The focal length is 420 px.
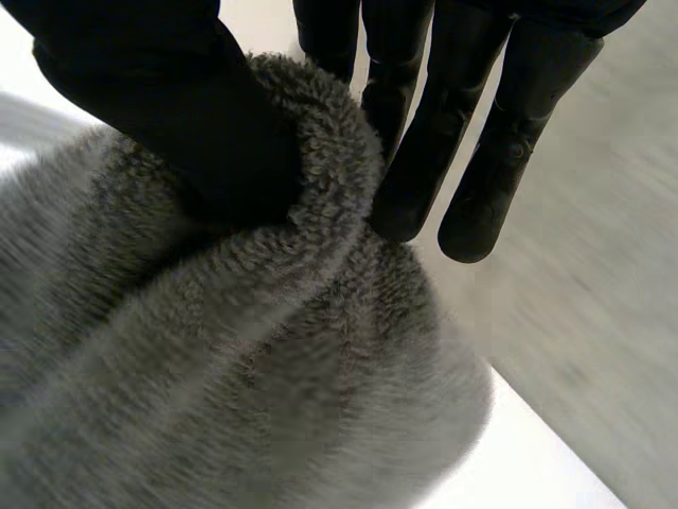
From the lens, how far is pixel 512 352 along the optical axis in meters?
0.589

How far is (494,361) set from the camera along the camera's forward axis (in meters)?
0.601

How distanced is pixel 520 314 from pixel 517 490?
0.275m

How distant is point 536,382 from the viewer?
566 millimetres

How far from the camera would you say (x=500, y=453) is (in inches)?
15.55

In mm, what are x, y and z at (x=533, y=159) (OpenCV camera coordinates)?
(285, -132, 598)

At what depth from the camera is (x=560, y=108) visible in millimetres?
581

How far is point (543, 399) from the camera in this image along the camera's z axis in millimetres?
558

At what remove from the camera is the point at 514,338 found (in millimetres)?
589

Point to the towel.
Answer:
(265, 382)

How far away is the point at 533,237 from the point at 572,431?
0.851ft

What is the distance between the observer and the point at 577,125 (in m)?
0.568

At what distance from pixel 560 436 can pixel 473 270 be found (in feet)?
0.810

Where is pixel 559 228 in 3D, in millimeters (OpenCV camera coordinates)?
(308, -31, 569)

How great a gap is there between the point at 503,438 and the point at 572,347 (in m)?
0.194
